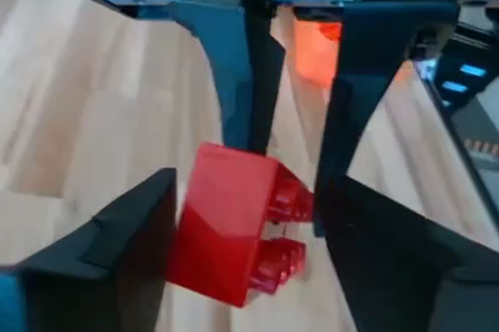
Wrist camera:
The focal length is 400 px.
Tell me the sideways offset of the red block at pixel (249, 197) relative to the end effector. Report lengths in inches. left by 0.1 inches
